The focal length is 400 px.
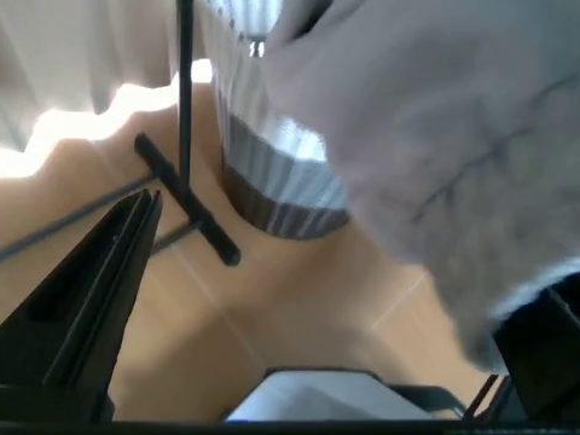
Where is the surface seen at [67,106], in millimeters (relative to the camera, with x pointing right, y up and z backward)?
(-482, 239, -831)

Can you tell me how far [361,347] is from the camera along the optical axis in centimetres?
82.9

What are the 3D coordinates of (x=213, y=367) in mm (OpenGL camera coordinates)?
(-143, -277, -727)

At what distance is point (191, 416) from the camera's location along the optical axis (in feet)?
2.25

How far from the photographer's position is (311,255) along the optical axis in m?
0.90

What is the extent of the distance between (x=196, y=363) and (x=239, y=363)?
8.1cm

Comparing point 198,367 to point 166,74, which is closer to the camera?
point 198,367

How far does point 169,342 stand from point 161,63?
62.3 centimetres

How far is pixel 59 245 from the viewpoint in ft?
2.46

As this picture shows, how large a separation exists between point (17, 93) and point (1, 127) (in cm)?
7.8

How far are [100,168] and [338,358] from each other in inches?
25.27

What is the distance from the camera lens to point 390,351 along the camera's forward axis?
84.5 cm

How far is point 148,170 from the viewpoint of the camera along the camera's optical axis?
0.87 m

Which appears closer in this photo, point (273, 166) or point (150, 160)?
point (273, 166)

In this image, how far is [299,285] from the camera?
856mm

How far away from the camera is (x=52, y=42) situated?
0.70 metres

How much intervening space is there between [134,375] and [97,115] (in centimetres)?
57.9

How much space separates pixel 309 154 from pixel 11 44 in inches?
21.74

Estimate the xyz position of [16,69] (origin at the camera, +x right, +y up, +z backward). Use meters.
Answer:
(-0.502, 0.272, -0.700)

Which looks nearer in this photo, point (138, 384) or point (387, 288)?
point (138, 384)

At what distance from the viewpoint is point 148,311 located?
740 mm
